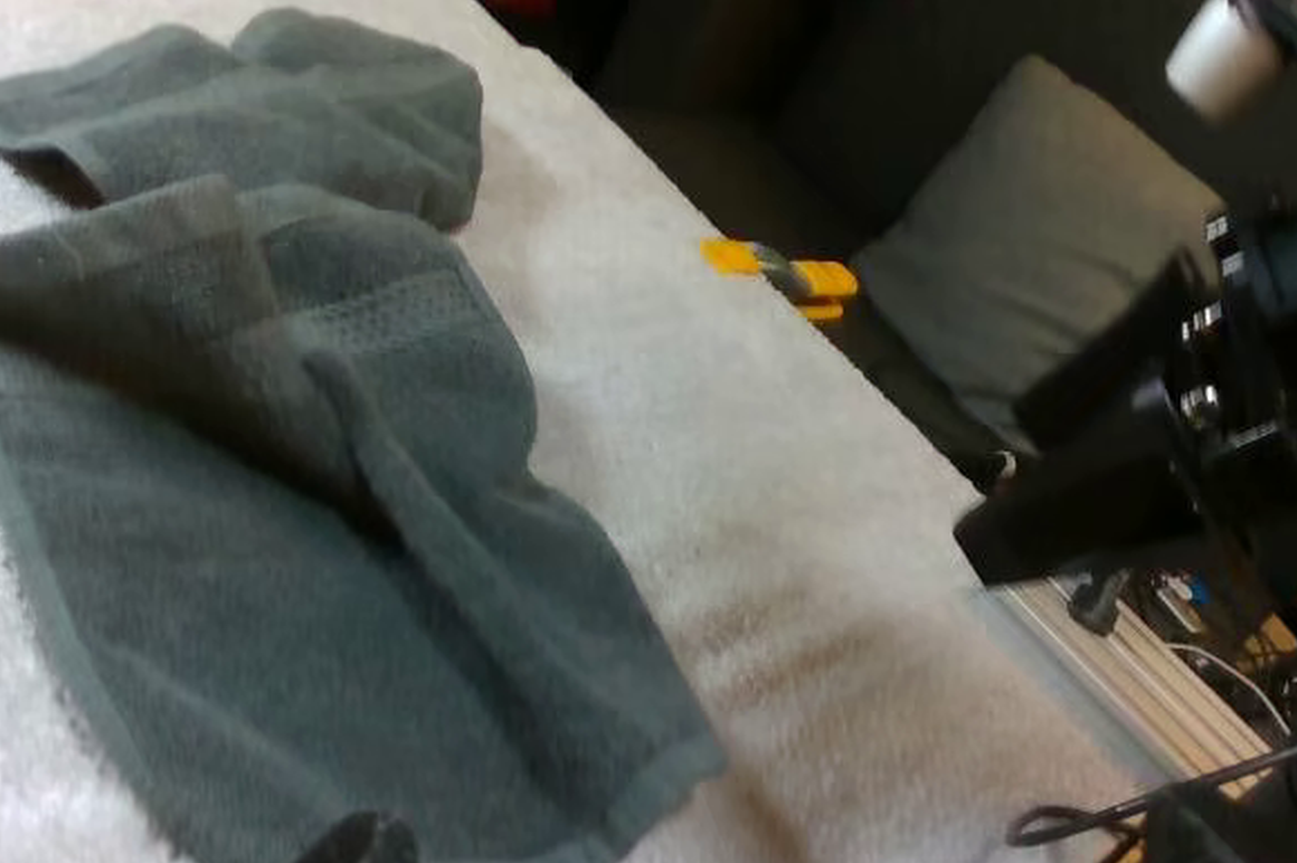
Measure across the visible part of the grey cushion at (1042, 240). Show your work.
True span ≈ 27.5 cm
Edge pixels: (935, 367), (1135, 130)
Span in pixels = √((1135 - 935)² + (367 - 130)²) = 310 px
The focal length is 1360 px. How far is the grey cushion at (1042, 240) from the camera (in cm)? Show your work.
Depth = focal length · true span / span in pixels = 1360 · 27.5 / 310 = 120.6 cm
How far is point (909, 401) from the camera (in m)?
1.284
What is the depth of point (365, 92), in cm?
60.4
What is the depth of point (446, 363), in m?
0.492
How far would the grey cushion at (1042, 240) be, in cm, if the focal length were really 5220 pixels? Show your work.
Depth = focal length · true span / span in pixels = 5220 · 27.5 / 310 = 463.1 cm
